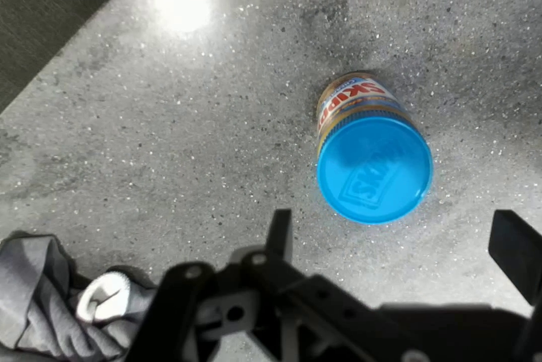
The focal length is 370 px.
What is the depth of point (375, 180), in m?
0.23
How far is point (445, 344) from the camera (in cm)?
8.3
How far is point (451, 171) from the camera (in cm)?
38.9
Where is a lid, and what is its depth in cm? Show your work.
Location: (375, 171)
Opposite edges: (332, 130), (415, 206)
Span in pixels = √((415 - 332)² + (206 - 130)²) = 113 px
Real span ≈ 7.2 cm
Depth = focal length · real span / span in pixels = 370 · 7.2 / 113 = 23.6 cm
